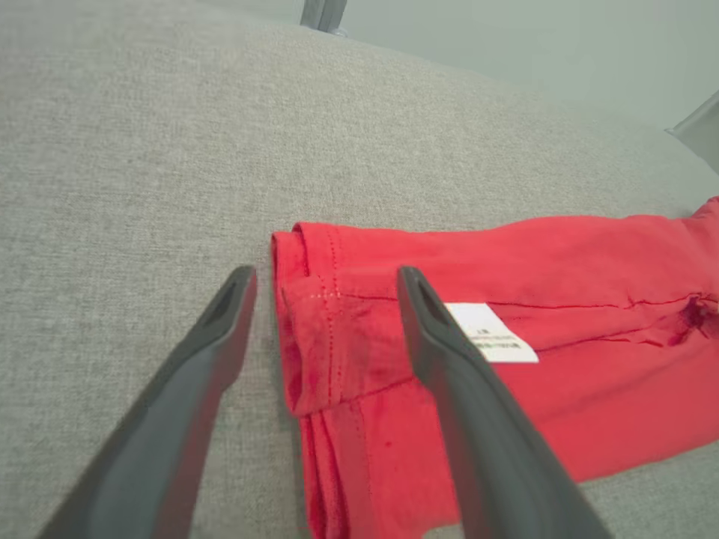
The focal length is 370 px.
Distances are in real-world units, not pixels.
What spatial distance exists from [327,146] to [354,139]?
22 millimetres

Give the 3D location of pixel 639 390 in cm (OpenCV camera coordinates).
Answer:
(14.7, 6.4, 20.8)

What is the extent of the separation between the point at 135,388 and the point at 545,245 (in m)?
0.21

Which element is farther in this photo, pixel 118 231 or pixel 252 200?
pixel 252 200

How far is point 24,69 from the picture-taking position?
0.16 meters

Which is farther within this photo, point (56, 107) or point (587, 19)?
point (587, 19)

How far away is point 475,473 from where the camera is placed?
0.213 feet

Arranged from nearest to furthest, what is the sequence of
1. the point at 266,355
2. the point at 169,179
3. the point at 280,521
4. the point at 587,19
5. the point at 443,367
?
1. the point at 443,367
2. the point at 280,521
3. the point at 266,355
4. the point at 169,179
5. the point at 587,19

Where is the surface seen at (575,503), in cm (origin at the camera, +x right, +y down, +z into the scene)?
(3.2, 3.4, 5.7)

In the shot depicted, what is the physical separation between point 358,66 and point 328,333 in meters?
0.25

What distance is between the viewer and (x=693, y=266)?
25.2 cm

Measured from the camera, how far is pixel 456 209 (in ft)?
0.74

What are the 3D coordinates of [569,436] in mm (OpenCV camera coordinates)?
(96, 76, 179)

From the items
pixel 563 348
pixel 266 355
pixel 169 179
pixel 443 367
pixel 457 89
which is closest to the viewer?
pixel 443 367

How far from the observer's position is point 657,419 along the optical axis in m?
0.20

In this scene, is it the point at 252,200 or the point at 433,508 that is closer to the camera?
the point at 433,508

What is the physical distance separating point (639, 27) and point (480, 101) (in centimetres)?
68.9

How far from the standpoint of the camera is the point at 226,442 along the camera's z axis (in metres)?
0.12

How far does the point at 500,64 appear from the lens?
0.75 metres

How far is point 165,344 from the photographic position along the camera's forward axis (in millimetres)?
128

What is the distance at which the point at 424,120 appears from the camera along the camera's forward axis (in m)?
0.27

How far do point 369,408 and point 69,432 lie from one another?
10.2 cm

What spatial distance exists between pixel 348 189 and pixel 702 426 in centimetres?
23.4
